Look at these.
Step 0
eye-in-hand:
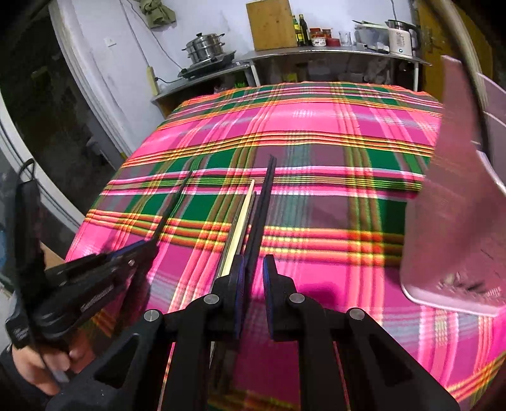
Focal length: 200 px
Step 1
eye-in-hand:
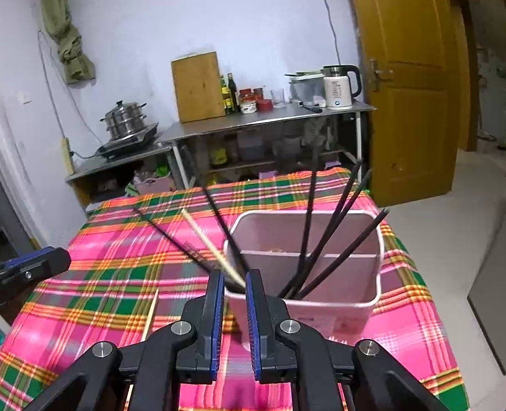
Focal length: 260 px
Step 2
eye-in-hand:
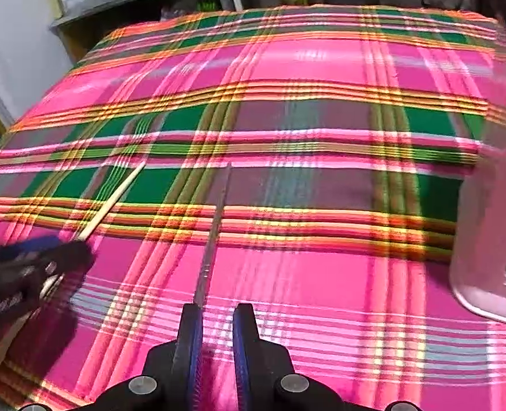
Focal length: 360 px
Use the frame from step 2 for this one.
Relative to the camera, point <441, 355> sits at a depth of 13.5 cm.
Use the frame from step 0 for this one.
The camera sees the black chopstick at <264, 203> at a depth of 18.6 cm.
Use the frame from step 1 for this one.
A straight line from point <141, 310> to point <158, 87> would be 157.8 cm long.
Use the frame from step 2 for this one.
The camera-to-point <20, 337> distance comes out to 17.7 cm.
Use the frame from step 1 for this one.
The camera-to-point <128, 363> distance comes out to 6.0 cm.
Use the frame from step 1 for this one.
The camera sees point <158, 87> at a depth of 151.5 cm.
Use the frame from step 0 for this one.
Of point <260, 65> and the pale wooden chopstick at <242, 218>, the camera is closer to the pale wooden chopstick at <242, 218>.
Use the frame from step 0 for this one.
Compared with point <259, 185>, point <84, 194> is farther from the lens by 178.8 cm.
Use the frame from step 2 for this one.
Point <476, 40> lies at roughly 35.4 cm from the camera.
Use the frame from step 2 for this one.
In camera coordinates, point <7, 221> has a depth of 25.7 cm.
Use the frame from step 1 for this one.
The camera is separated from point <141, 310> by 35.1 cm.
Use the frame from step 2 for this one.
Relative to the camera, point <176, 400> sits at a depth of 7.2 cm.
